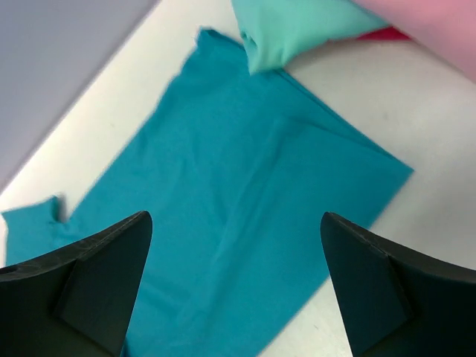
| left or right from the fingertips to the pink cloth at column 442, row 25 | Right. |
| left/right shift for the teal cloth at column 240, row 160 | Right 0.8 centimetres. |
| fingers to the pink cloth at column 442, row 25 forward along the gripper's pointing direction | 15.3 centimetres. |
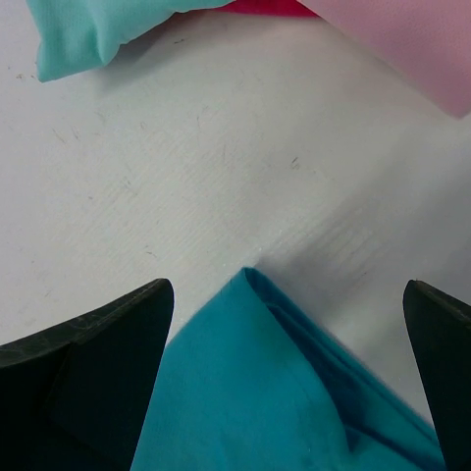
| left or right from the fingertips to the pink cloth at column 452, row 46 | Right. |
| left/right shift for the teal cloth at column 258, row 392 | Left 1.3 centimetres. |
| fingers to the pink cloth at column 452, row 46 forward along the gripper's pointing direction | 7.3 centimetres. |
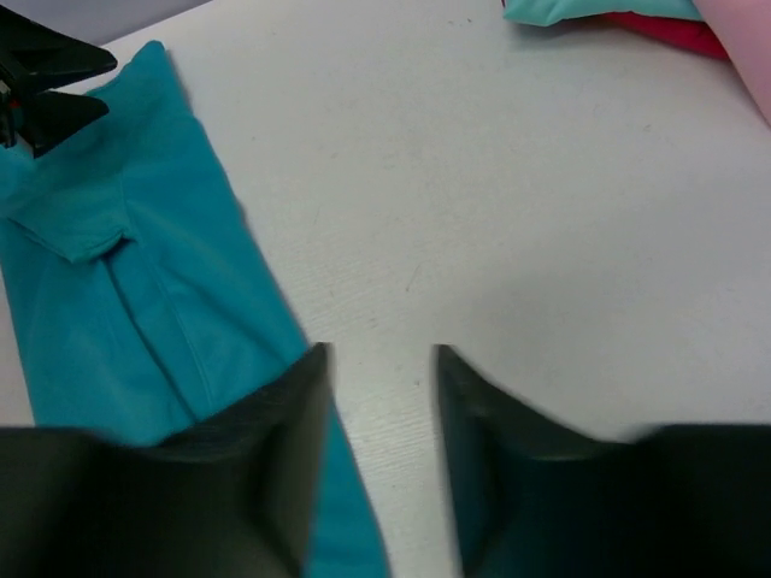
| left or right from the fingertips to the pink cloth at column 740, row 23 | Right. |
| left/right shift for the red cloth at column 689, row 35 | Right 23.4 centimetres. |
| fingers to the pink cloth at column 740, row 23 forward along the gripper's pointing direction | 25.2 centimetres. |
